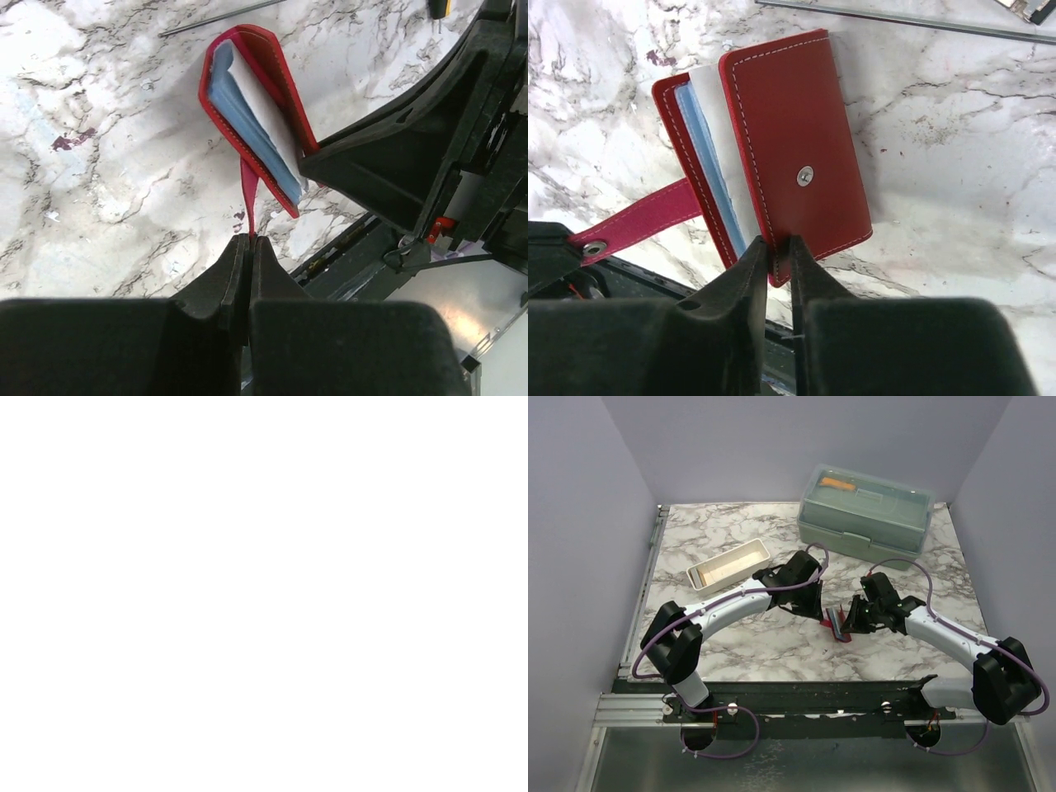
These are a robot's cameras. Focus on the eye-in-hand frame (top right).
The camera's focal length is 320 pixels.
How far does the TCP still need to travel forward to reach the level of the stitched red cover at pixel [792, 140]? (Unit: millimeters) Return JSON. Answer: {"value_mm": 22}
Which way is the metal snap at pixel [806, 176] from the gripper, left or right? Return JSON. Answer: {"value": "right"}
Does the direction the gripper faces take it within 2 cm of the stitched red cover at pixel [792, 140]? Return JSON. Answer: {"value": false}
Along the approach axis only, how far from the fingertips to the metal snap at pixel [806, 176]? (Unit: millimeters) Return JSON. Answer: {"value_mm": 16}
